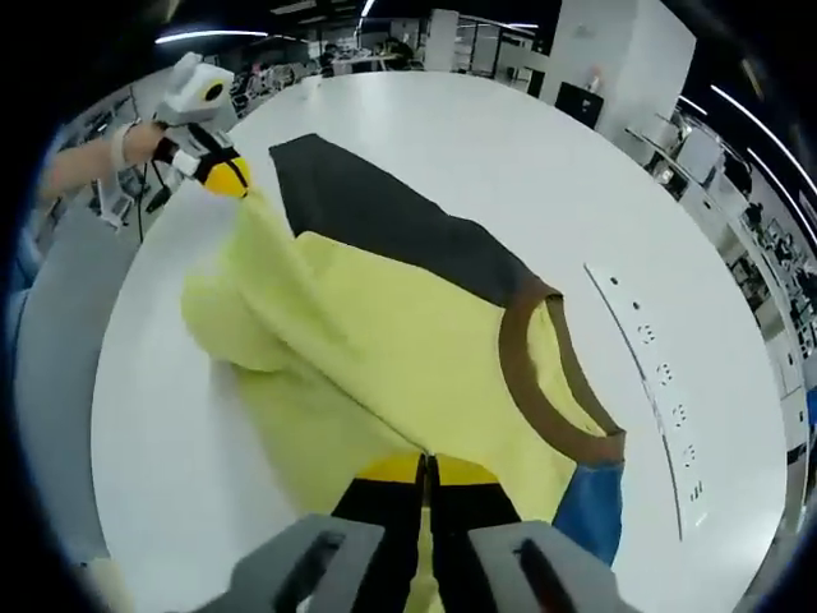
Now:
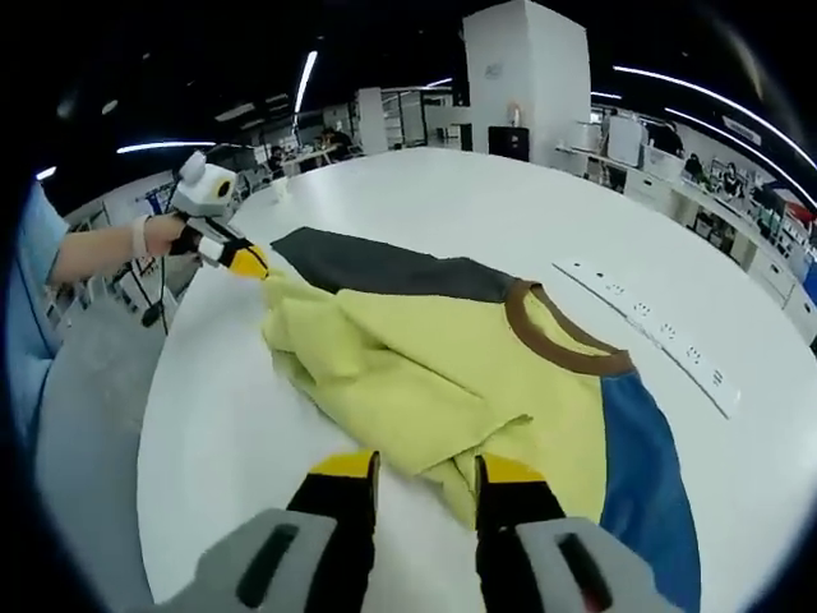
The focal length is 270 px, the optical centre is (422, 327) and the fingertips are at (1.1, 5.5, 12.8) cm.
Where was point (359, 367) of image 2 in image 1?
[276, 363]
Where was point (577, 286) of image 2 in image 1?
[605, 310]
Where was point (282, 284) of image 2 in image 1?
[252, 210]
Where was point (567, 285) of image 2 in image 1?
[593, 307]
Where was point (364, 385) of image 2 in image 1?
[277, 390]
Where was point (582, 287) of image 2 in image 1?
[610, 315]
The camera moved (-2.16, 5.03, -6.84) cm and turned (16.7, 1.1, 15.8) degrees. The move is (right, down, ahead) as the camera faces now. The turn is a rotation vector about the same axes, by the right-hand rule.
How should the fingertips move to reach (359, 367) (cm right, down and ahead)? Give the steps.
Same point in image 1: (276, 363)
Lens distortion: large, but it mostly cancels out here
Without the rotation = (276, 363) rotated by (-16.7, -1.1, -15.8) degrees = (281, 495)
Disparity in y = 495 - 367 = 128 px
Pixels from centre = 495 - 327 = 168 px
Depth = (focal length × move down - pixels from centre × move ahead) / disparity = (270 × 5.03 - 168 × (-6.84)) / 128 = (1358.1 - (-1149.12)) / 128 = 2507.22 / 128 = 19.6 cm
Right of the camera = (x - centre x) × depth / focal length = (359 - 422) × 19.6 / 270 = -4.6 cm
Down from the camera = (y - centre y) × depth / focal length = (367 - 327) × 19.6 / 270 = 2.9 cm
From the fingertips = (right, down, depth) - fingertips = (-4.6, 2.9, 19.6) - (1.1, 5.5, 12.8) = (-5.7, -2.6, 6.8) cm
If I closed now, would that point be between the fingertips? no
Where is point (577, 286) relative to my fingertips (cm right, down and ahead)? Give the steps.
Same point in image 1: (605, 310)
Lens distortion: large, but it mostly cancels out here
Without the rotation = (605, 310) rotated by (-16.7, -1.1, -15.8) degrees = (597, 340)
Disparity in y = 340 - 286 = 54 px
Pixels from centre = 340 - 327 = 13 px
Depth = (focal length × move down - pixels from centre × move ahead) / disparity = (270 × 5.03 - 13 × (-6.84)) / 54 = (1358.1 - (-88.92)) / 54 = 1447.02 / 54 = 26.8 cm
Right of the camera ≈ 17.5 cm
Down from the camera ≈ -4.7 cm
From the fingertips = (right, down, depth) - fingertips = (17.5, -4.7, 26.8) - (1.1, 5.5, 12.8) = (16.4, -10.2, 14.0) cm
If I closed now, would that point be between the fingertips? no
